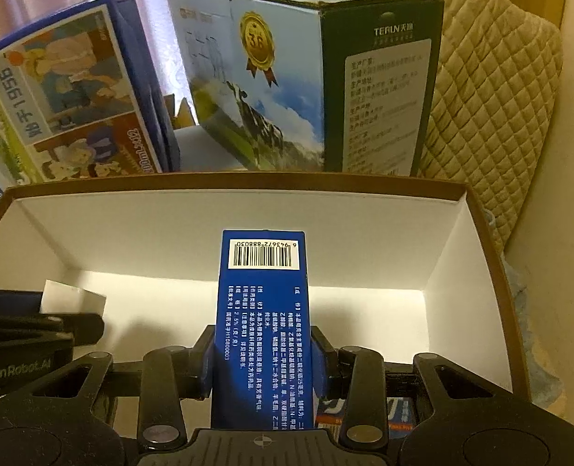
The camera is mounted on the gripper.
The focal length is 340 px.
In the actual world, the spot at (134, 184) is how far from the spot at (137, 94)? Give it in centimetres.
10.0 centimetres
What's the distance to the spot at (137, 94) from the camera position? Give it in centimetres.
25.4 centimetres
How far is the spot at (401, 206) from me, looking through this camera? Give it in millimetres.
201 millimetres
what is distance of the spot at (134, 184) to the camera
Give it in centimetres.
20.8 centimetres
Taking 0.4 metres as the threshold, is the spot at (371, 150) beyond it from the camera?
no
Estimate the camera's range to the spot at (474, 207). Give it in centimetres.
18.0 centimetres
